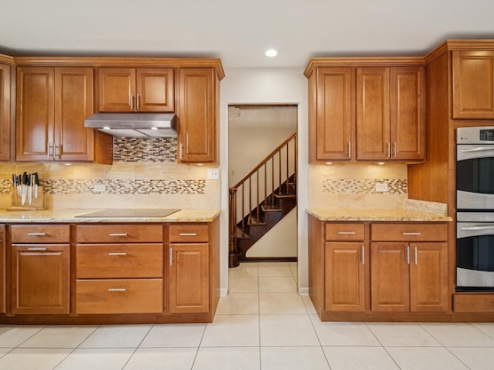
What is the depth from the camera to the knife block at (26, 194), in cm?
295.5
